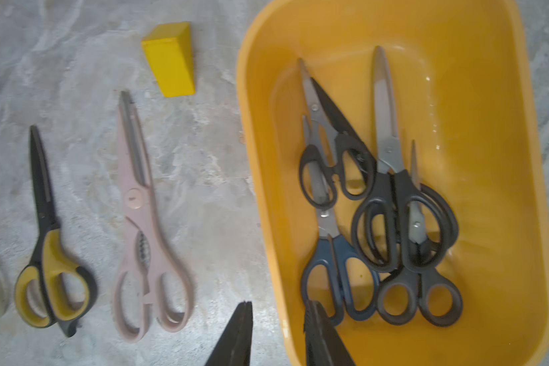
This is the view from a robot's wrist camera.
From the wrist camera view, how far is the dark blue scissors @ (333, 250) from the fingertips (m)?
Answer:
0.110
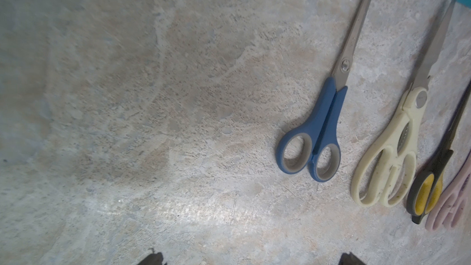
From the wrist camera view, how far is the dark blue scissors @ (317, 130) from the fingertips (m)?
Answer:
0.103
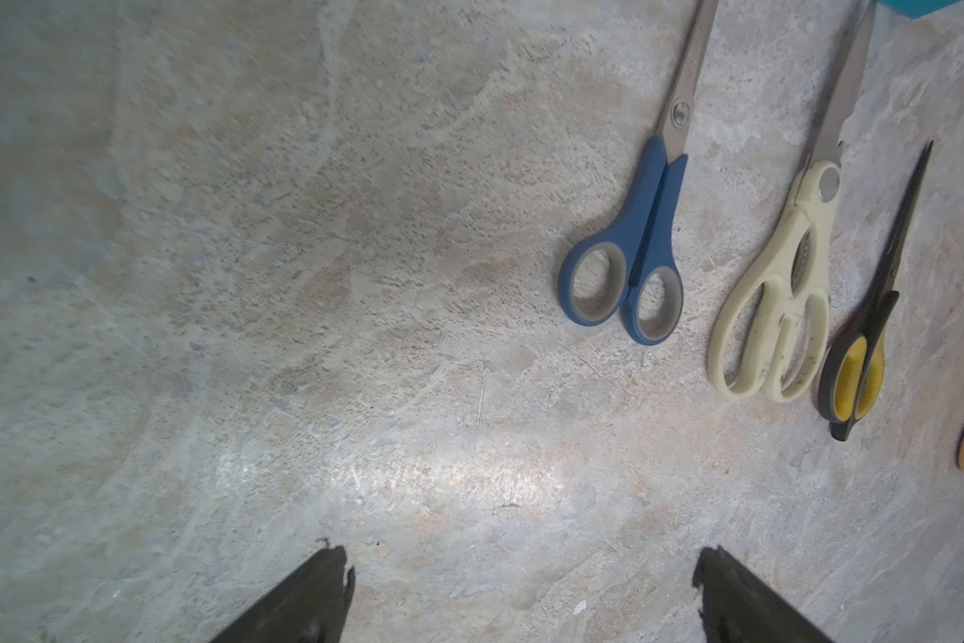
From the wrist camera view, how far is the broad bright blade @ (848, 85) from the fingertips (m)?
Answer:
0.254
